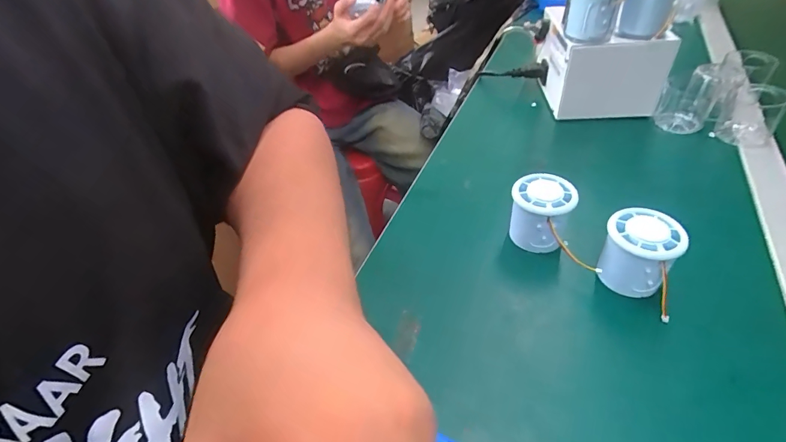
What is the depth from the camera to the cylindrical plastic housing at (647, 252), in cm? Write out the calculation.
Edges: (600, 253), (685, 252)
Physical span across the view ≈ 7.3 cm
Apparent span = √((685 - 600)² + (253 - 252)²) = 85 px
Focal length ≈ 420 px
Depth = focal length × physical span / apparent span = 420 × 7.3 / 85 = 36.1 cm
